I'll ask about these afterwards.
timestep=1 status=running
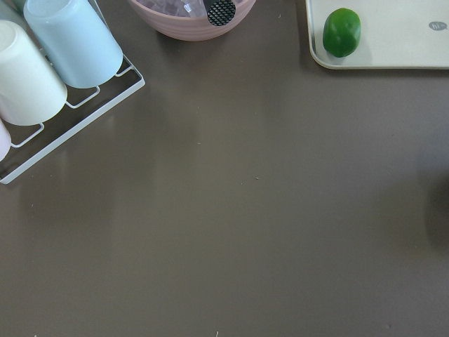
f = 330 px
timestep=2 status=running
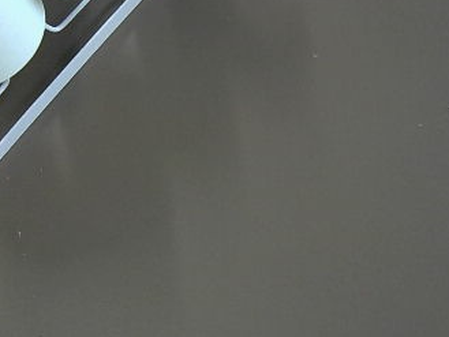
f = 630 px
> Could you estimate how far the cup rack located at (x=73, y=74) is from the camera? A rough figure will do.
It's roughly 0.43 meters from the lens.
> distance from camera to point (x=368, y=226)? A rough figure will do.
Depth: 0.38 meters.
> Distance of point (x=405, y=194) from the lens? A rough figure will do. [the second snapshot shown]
0.38 meters from the camera.
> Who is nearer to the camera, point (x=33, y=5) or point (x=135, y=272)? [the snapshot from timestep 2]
Point (x=33, y=5) is in front.
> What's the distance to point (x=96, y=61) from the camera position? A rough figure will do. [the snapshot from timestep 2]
About 0.43 meters from the camera.
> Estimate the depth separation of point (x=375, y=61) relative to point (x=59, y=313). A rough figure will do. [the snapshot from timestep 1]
Just about 0.09 meters.
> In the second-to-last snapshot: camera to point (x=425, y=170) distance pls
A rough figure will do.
The camera is 0.43 meters from point (x=425, y=170).
